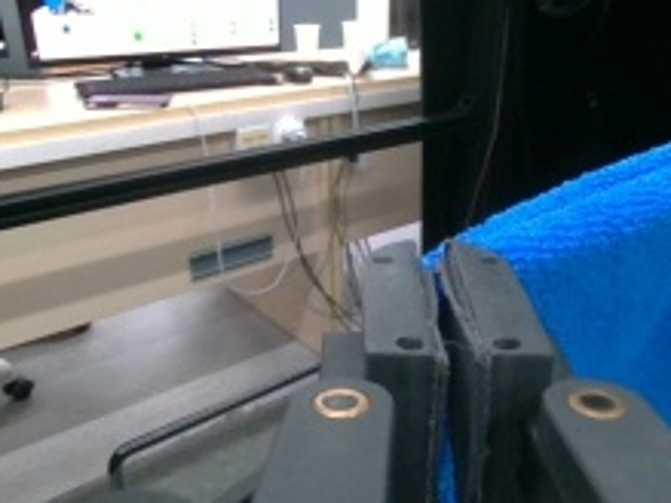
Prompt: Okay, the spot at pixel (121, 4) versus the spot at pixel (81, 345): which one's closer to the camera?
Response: The spot at pixel (121, 4)

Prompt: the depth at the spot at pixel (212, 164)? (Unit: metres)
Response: Around 1.06m

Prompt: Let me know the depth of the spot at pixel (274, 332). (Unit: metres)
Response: Around 1.95m

